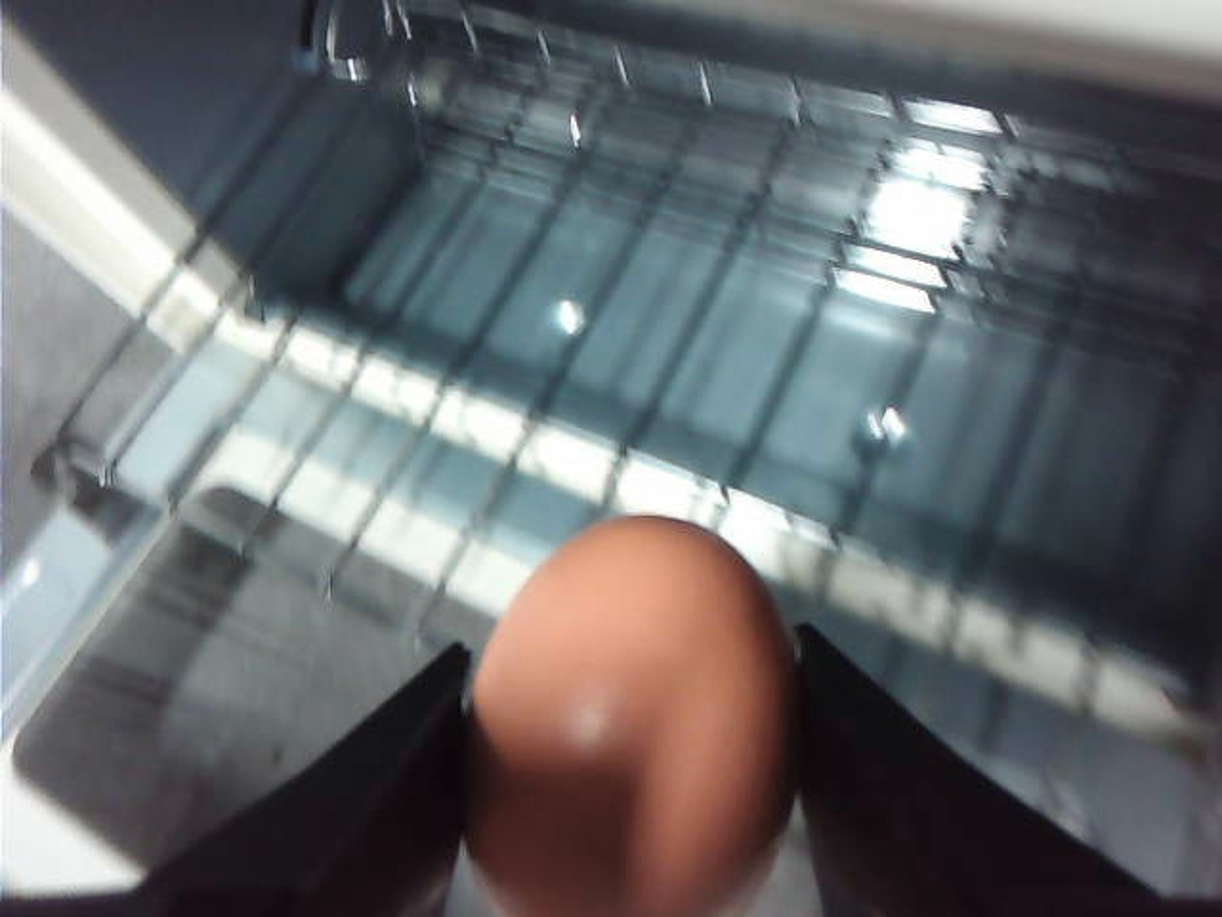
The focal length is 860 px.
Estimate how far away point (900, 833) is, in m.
0.076
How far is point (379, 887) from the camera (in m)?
0.082
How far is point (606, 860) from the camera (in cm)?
9.1
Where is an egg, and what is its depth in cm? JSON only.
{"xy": [631, 774], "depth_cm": 9.2}
